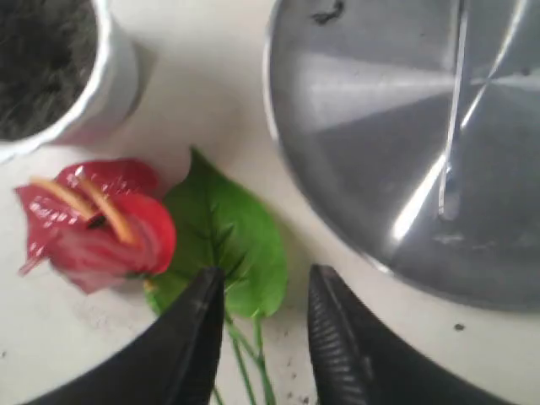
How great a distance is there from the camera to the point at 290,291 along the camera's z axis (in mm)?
248

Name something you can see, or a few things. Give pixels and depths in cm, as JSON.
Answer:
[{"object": "round steel plate", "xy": [363, 126], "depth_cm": 24.9}, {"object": "spoon", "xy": [456, 94], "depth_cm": 24.4}]

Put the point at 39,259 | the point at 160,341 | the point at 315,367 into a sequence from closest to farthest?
the point at 160,341 → the point at 315,367 → the point at 39,259

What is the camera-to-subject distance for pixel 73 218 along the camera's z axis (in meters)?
0.25

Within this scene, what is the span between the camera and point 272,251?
0.22 meters

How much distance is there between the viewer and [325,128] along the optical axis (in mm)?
250

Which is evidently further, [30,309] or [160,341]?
[30,309]

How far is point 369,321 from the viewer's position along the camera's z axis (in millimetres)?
86

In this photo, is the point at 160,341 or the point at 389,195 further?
the point at 389,195

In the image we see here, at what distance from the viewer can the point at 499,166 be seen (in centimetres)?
23.8

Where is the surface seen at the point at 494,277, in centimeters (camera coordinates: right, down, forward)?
(12.2, 5.0, 22.8)

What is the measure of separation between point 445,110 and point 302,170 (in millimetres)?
90

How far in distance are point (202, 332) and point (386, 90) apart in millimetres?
203

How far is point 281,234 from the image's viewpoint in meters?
0.25

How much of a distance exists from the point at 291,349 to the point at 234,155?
0.397 feet

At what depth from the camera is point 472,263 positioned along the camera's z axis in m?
0.23

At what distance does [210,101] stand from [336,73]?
3.13 inches

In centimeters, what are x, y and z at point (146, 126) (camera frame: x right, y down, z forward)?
(-7.8, -3.8, 26.6)
